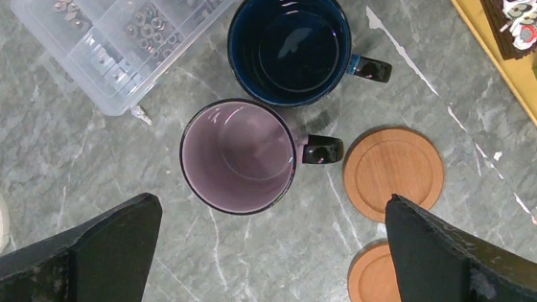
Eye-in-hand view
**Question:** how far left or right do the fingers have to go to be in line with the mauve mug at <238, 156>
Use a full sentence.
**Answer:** The lateral move that lines the hand up with the mauve mug at <238, 156> is 4.1 cm to the left.

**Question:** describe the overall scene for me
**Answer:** Two mugs, one navy and one mauve, sit on a grey marbled surface next to two round wooden coaster-like discs. A clear compartment box with small metal parts is at the top left, and part of a yellow-edged item with a cartoonish figure shows at the top right. Two dark gripper jaws reach in from the bottom corners.

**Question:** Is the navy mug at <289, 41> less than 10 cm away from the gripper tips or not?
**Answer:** no

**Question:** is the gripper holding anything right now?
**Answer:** No, there's nothing between the gripper's jaws.

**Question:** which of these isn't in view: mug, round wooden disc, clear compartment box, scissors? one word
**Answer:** Scissors

